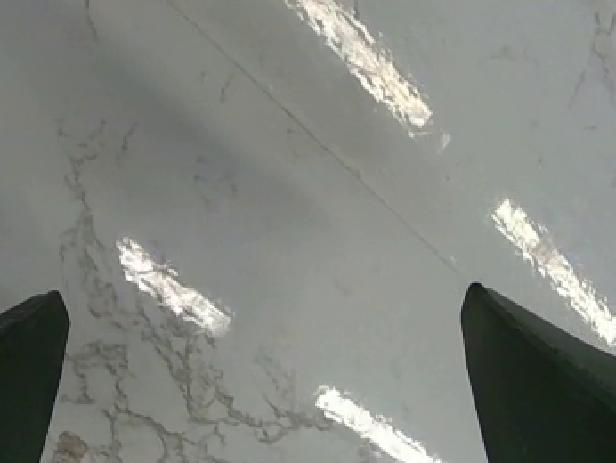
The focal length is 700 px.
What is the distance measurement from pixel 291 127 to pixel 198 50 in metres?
0.03

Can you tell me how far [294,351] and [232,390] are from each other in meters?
0.02

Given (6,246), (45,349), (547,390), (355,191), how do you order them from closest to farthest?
(547,390) → (45,349) → (6,246) → (355,191)

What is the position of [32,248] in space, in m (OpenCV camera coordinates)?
(-0.064, 0.004, 0.160)

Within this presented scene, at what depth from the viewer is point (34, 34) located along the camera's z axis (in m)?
0.14

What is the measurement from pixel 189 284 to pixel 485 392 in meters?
0.08

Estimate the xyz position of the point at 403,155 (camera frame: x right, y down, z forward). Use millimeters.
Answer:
(25, -20, 187)

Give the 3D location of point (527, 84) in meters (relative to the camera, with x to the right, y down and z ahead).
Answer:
(0.059, -0.040, 0.192)

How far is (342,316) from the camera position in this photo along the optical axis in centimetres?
20.0

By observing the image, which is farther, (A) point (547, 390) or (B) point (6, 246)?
(B) point (6, 246)

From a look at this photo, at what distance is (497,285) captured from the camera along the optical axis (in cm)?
21.7

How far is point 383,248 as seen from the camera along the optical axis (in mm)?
196

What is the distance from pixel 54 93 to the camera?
14.8 centimetres

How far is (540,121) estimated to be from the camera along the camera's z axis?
0.651ft

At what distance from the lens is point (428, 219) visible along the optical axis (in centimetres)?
19.8

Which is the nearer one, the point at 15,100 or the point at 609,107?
the point at 15,100

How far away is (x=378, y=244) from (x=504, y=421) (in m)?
0.08

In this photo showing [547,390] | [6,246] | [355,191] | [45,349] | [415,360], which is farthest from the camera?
[415,360]

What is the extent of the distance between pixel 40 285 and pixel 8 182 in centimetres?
2.7

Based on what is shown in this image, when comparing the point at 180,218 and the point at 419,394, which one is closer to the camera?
the point at 180,218

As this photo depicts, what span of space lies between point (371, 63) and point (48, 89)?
7.7 cm

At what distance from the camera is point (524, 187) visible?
0.21 m

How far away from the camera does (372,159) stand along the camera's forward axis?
0.602ft
